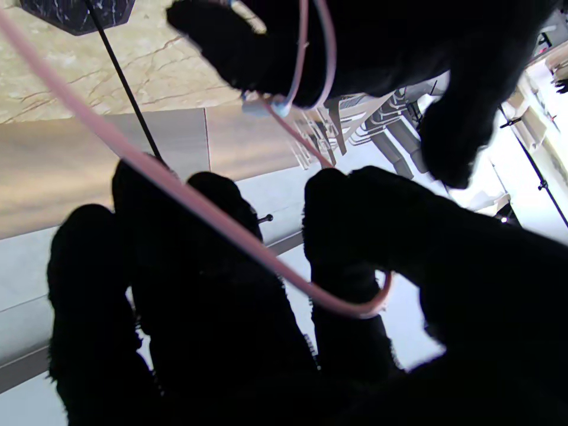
In this picture, how far from the camera is the spot at (x=22, y=266)?
Approximately 40.2 cm
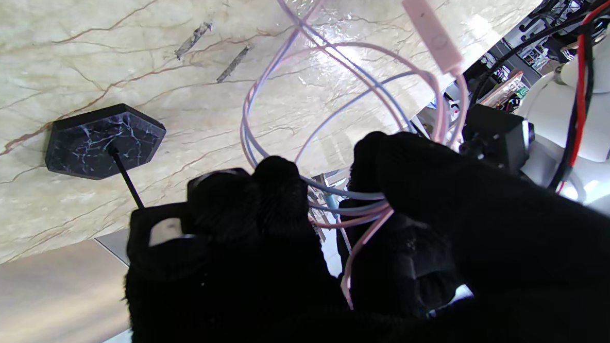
In this picture, how far from the camera is the spot at (x=125, y=2)?
Approximately 18.2 cm
